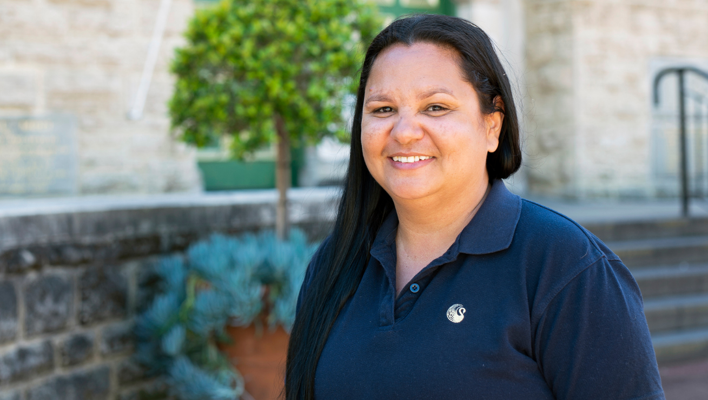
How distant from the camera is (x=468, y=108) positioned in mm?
1536

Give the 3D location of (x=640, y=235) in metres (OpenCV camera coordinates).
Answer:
(2.06, 0.25, 6.16)

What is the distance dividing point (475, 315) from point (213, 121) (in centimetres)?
292

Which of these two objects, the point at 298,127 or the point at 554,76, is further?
the point at 554,76

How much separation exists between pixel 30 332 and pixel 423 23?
9.09 feet

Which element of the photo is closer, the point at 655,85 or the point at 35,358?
the point at 35,358

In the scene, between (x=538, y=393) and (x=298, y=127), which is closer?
(x=538, y=393)

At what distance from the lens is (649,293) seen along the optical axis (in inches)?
220

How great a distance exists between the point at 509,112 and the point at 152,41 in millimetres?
4826

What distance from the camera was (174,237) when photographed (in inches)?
175

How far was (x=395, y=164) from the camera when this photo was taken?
1.57 metres

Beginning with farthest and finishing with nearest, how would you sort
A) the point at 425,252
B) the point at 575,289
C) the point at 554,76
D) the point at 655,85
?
the point at 554,76, the point at 655,85, the point at 425,252, the point at 575,289

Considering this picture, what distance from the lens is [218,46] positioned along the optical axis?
4.00 meters

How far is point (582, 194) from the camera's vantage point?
797 cm

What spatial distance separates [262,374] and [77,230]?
1115mm

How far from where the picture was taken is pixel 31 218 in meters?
3.64

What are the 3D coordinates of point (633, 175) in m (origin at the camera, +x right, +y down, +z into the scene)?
(2.69, -0.24, 8.23)

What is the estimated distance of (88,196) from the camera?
5.71 metres

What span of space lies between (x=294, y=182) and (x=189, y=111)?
10.7 ft

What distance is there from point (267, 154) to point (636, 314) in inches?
239

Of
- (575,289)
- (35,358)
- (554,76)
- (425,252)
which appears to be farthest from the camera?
(554,76)

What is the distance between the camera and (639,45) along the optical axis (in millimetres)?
8152

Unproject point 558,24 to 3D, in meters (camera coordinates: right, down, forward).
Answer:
(1.93, -1.67, 7.96)
